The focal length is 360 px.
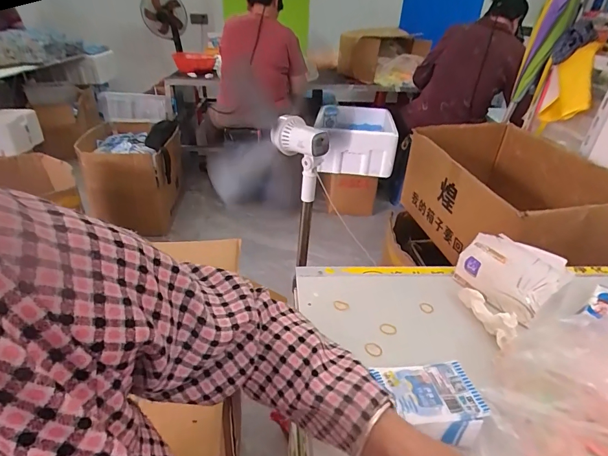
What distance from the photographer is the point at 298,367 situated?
318mm

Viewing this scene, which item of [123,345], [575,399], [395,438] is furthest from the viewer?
[575,399]

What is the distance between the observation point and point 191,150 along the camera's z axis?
6.869ft

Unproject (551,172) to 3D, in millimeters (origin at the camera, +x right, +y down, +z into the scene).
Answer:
(721, -161, 1088)

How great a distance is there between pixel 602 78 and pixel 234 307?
1.134 meters

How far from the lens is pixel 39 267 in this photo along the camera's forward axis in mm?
159

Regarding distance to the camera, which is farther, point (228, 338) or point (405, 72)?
point (405, 72)

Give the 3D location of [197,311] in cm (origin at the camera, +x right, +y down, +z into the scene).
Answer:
(-7.8, 6.1, 26.4)

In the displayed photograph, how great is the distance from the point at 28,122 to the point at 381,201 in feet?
6.184

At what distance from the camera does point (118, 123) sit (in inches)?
64.68

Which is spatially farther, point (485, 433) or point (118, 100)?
point (118, 100)

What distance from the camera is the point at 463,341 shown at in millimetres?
497

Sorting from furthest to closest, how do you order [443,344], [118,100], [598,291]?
[118,100]
[598,291]
[443,344]

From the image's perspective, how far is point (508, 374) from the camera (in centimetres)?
40.3

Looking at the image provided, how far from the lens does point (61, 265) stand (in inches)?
6.66

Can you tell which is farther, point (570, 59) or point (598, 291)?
point (570, 59)

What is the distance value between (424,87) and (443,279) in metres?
1.532

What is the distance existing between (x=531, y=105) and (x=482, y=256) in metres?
0.903

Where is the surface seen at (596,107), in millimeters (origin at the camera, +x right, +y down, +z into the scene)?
(756, -311, 969)

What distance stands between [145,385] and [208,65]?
167.5 cm

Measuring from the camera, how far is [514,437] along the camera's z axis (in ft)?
1.193

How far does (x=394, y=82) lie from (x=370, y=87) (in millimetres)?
124

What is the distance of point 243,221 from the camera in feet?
6.151
